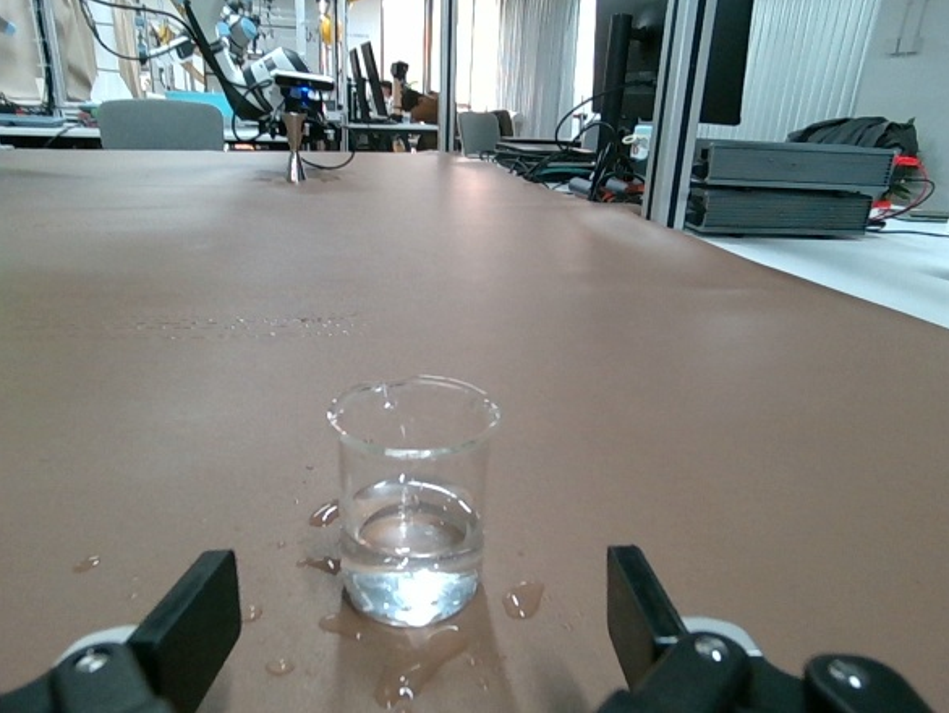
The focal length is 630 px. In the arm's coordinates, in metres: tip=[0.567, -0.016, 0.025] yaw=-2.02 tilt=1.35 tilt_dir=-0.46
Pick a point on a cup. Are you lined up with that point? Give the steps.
Cup: pixel (415, 436)
Spot straight below the gripper: (422, 655)
Gap right in the image ≈ -0.006 m
Gap up in the image ≈ 0.046 m
Image right, in the arm's axes = (cos(yaw), sin(yaw)) = (cos(-2.02), sin(-2.02)) = (-0.434, -0.901)
Image up, in the arm's axes = (-sin(yaw), cos(yaw)) = (0.901, -0.434)
Move = gap right * image right + gap up * image up = -0.006 * (-0.434, -0.901) + 0.046 * (0.901, -0.434) = (0.044, -0.015) m
New position = tip + move = (0.567, -0.016) + (0.044, -0.015) = (0.611, -0.031) m
Distance to move = sqrt(0.044^2 + (-0.015)^2) = 0.046 m
Lined up (within 0.02 m)? 0.046 >= 0.02, so no
